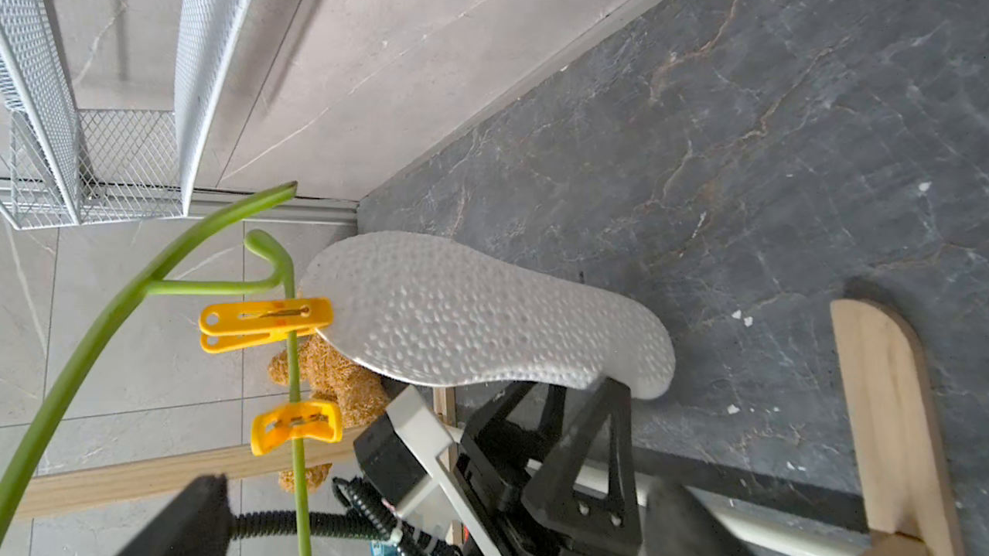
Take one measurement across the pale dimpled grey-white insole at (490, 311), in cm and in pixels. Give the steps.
Real size: about 5.7 cm
Opposite edges: (474, 382), (502, 262)
Apparent size = sqrt((502 - 474)^2 + (382 - 262)^2) = 123 px
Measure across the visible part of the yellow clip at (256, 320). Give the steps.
Real size: about 4.5 cm
Opposite edges: (201, 331), (330, 306)
Apparent size = sqrt((330 - 201)^2 + (331 - 306)^2) = 131 px
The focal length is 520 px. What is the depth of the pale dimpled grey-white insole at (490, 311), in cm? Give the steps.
Distance from the camera = focal length * real size / apparent size = 520 * 5.7 / 123 = 24.1 cm
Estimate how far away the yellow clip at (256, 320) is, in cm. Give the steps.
Distance from the camera = focal length * real size / apparent size = 520 * 4.5 / 131 = 17.9 cm
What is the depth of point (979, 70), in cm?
22.8
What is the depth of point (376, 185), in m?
0.810
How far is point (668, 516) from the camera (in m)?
0.086
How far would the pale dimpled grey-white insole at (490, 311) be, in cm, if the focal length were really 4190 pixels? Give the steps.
Distance from the camera = focal length * real size / apparent size = 4190 * 5.7 / 123 = 194.2 cm
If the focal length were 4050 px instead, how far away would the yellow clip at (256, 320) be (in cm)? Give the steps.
Distance from the camera = focal length * real size / apparent size = 4050 * 4.5 / 131 = 139.1 cm
